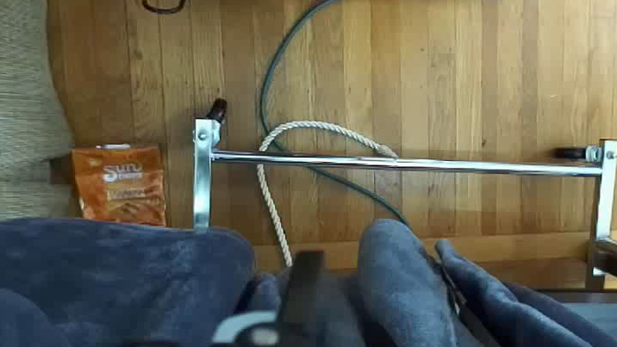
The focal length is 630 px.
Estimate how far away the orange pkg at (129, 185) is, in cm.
101.8
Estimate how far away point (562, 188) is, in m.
1.236
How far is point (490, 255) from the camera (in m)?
1.230
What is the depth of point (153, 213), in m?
1.094
